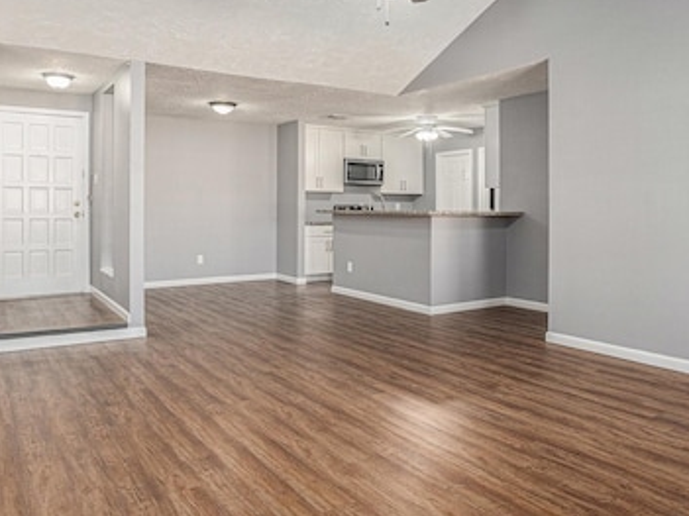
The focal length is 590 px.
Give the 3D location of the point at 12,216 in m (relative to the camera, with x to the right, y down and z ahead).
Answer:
(-4.02, -0.53, 7.35)

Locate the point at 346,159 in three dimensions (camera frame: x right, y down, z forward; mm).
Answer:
(46, -1609, 9426)

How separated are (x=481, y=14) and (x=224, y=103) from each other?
343 centimetres

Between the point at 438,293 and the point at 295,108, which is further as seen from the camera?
the point at 295,108

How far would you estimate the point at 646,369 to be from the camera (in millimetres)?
4213

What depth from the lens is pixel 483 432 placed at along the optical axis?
3129mm

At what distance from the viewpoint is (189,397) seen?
12.5 ft

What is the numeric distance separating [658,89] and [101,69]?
17.0ft

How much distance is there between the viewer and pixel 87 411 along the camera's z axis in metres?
3.60

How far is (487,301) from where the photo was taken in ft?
22.5

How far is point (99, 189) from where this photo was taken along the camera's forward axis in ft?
24.5

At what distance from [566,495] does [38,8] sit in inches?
193

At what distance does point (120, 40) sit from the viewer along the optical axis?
517 cm

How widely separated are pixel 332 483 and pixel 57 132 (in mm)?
6566

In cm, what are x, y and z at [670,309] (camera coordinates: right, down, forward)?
(237, 36, 417)

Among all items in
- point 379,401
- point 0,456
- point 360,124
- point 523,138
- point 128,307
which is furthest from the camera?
point 360,124

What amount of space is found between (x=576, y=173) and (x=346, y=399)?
272 centimetres

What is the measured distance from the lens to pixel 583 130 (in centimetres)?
469

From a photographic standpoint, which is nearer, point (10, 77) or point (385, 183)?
point (10, 77)

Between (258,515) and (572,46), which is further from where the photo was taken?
(572,46)

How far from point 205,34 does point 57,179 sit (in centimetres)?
346

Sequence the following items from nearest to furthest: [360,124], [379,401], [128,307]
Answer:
1. [379,401]
2. [128,307]
3. [360,124]

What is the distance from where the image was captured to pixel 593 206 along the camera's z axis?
466cm
